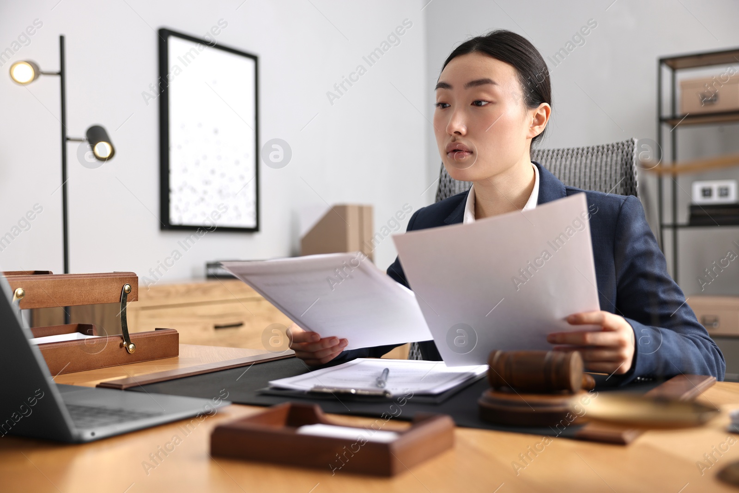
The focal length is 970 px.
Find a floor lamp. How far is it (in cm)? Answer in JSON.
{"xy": [92, 133], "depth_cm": 246.2}
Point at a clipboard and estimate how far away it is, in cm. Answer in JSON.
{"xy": [367, 394], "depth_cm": 113.7}
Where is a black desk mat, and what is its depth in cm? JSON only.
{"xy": [347, 406], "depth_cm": 111.5}
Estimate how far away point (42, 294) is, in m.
1.38
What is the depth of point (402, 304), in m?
1.27
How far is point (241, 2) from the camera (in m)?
3.40
